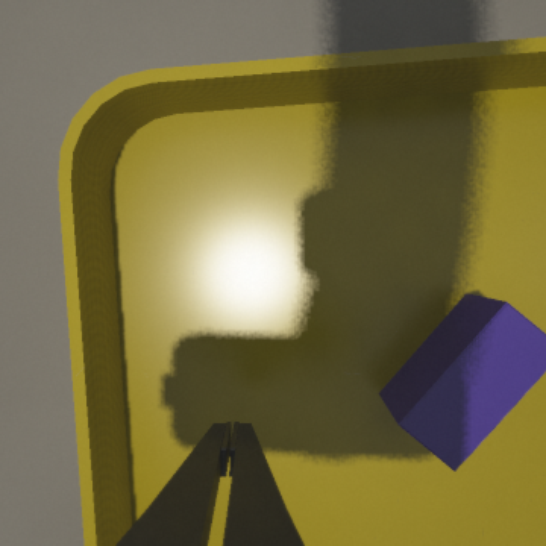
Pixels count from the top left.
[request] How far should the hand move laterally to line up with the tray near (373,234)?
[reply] The left-right offset of the tray near (373,234) with respect to the end effector is 2.5 inches right.
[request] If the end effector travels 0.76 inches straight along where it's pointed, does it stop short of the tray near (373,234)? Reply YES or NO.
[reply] YES
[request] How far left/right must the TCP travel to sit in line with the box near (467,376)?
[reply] Measured left/right from the fingertips, the box near (467,376) sits 3.5 inches right.
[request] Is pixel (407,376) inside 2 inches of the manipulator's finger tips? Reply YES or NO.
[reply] NO
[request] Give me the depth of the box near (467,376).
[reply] From the lens, the box near (467,376) is about 6.1 inches away.
